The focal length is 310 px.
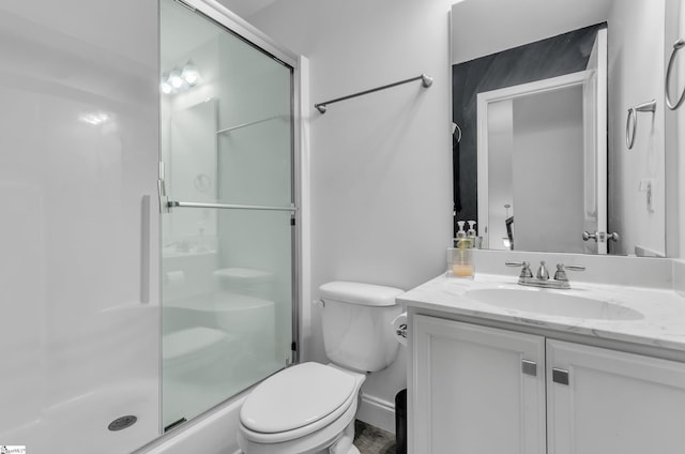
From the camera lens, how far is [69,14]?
1.30m

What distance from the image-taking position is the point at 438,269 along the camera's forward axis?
1.44 meters

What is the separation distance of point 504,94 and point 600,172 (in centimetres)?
47

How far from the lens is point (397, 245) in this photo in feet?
5.08

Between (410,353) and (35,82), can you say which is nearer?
(410,353)

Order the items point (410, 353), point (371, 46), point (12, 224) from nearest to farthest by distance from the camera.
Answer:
1. point (410, 353)
2. point (12, 224)
3. point (371, 46)

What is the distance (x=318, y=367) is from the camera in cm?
137

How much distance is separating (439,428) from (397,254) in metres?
0.78

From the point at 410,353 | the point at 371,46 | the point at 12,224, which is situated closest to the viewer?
the point at 410,353

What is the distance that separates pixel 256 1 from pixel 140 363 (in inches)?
87.2

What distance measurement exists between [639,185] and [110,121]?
2109 mm

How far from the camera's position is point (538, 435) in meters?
0.77

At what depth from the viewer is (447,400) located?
90 centimetres

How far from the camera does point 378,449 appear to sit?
146cm

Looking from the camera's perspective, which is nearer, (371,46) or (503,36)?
(503,36)

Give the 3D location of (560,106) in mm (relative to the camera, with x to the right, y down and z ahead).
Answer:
(833, -461, 1188)

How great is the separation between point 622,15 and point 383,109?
3.04ft

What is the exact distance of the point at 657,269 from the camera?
3.36ft

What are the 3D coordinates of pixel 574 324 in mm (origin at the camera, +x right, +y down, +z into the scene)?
(531, 225, 712)

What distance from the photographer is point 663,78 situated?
1.01 m

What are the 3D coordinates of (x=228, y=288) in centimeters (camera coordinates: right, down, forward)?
(-57, 31, 156)

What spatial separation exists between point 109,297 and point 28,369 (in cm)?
35

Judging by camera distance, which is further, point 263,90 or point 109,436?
point 263,90
